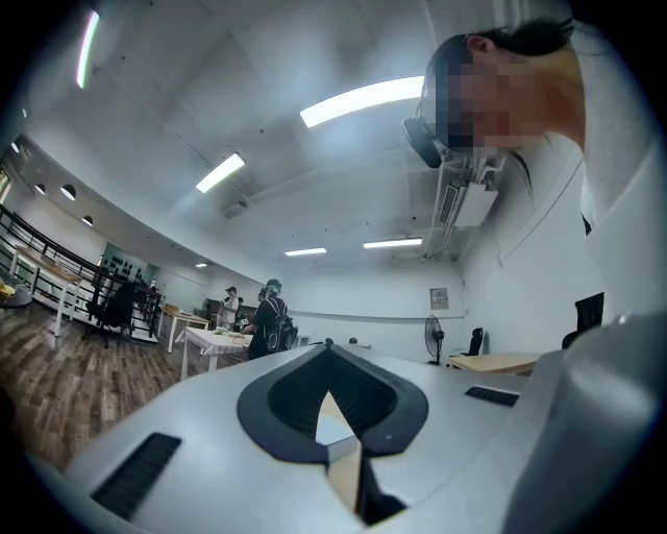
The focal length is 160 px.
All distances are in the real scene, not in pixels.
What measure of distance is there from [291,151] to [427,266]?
4.39 metres

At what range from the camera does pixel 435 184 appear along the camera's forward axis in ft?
7.85

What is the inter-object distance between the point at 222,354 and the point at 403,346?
4.14 metres

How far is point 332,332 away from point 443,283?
3.55 meters

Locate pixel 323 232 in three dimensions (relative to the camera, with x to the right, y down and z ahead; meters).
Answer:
(-0.242, -0.949, 4.163)

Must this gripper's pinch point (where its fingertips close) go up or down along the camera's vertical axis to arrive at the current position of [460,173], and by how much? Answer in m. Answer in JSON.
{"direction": "up", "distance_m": 1.523}

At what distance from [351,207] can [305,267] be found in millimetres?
3124

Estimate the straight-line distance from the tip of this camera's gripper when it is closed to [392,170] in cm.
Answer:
292.4

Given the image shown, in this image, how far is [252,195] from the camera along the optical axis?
10.029 ft

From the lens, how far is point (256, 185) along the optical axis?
115.87 inches

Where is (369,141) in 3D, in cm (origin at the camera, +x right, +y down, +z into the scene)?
(56.6, -193.6, 200.2)

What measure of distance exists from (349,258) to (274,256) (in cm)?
271.8

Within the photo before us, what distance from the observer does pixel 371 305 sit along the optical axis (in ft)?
14.50

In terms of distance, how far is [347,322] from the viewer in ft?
14.99

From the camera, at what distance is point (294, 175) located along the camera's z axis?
2731mm

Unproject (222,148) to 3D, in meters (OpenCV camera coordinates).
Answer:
(-2.025, -2.187, 2.126)

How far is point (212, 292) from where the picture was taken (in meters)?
6.34

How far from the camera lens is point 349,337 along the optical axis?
4407mm

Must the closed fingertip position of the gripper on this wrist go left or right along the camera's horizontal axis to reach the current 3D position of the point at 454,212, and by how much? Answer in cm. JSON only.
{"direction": "right", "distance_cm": 205.5}

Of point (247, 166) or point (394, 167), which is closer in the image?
point (394, 167)

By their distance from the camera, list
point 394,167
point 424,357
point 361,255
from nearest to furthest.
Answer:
point 394,167 → point 424,357 → point 361,255

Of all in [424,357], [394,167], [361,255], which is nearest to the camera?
[394,167]

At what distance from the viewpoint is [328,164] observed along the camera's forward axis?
8.059 ft

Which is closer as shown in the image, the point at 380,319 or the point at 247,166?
the point at 247,166

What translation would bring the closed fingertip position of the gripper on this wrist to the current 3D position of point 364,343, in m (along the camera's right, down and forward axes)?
(0.891, 2.123, 4.049)

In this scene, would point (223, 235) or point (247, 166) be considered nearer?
point (247, 166)

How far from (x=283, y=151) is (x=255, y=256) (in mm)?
3400
